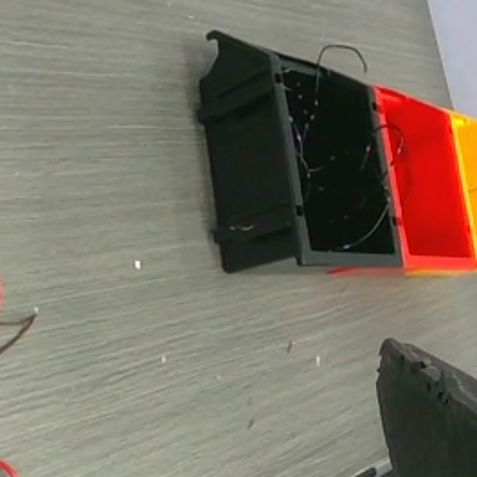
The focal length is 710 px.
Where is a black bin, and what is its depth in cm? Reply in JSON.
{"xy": [287, 126], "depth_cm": 45.0}
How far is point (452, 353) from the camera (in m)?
0.702
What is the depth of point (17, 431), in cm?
37.2
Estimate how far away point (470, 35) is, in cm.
83.2
